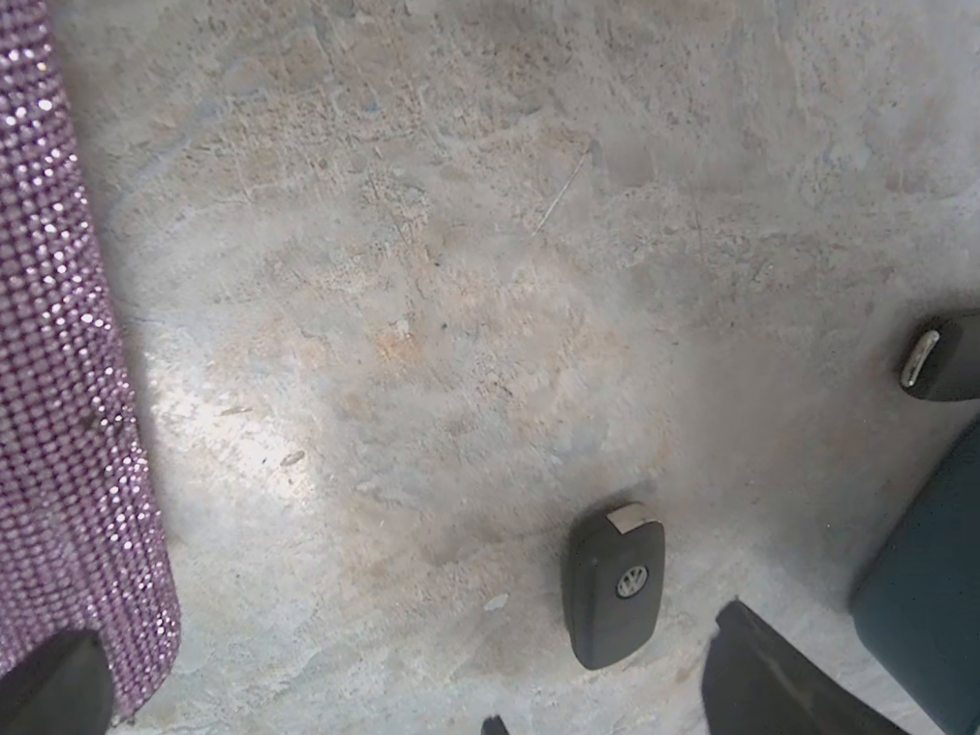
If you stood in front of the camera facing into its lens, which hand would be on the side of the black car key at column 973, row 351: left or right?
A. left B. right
A. left
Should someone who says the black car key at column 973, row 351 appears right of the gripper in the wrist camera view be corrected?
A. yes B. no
B. no
